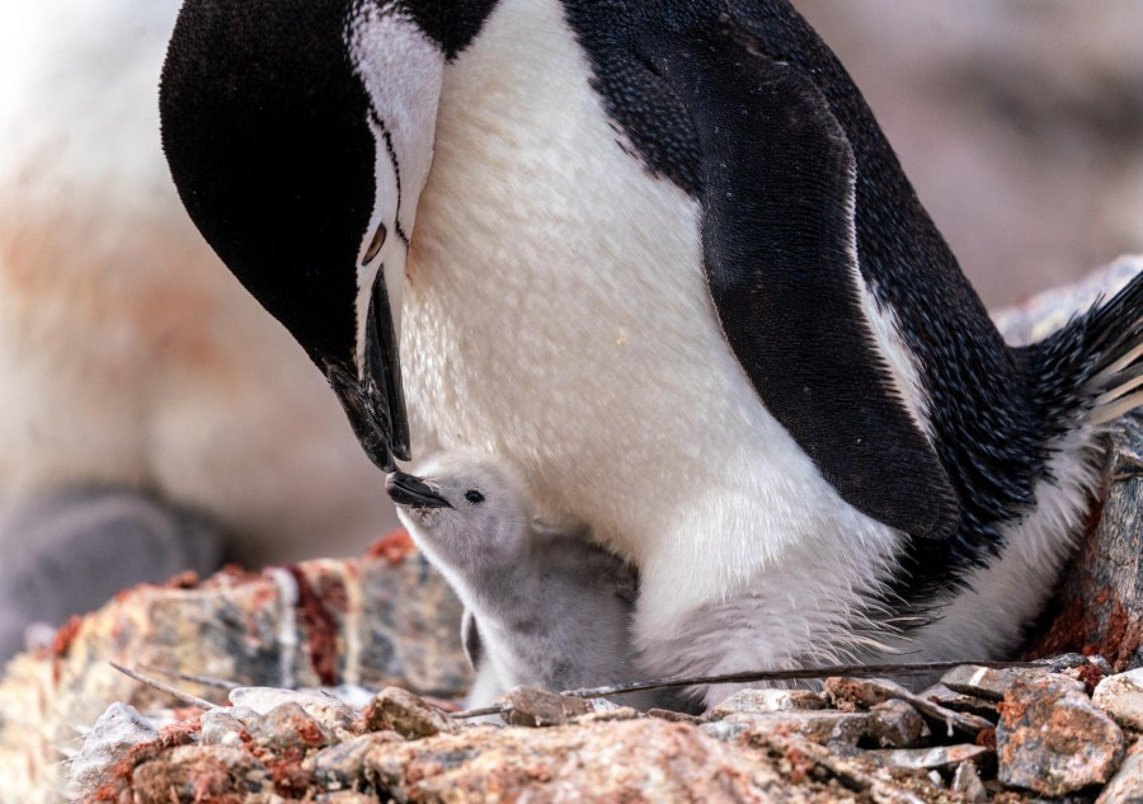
Prompt: Please tell me the depth of the rock with orange stain at (x=1054, y=738) as seen from the camera.
Response: ~23.9 inches

Prompt: Which one is more distant from the lens: the chinstrap penguin at (x=520, y=581) or the gray rock at (x=899, y=694)?
Response: the chinstrap penguin

Prompt: How far is the twig on nest at (x=798, y=673) to the pebble at (x=795, y=725)?
Response: ~3.4 inches

Prompt: Tell me which of the pebble at (x=795, y=725) and the point at (x=977, y=513) sits nearer to the lens.
Response: the pebble at (x=795, y=725)

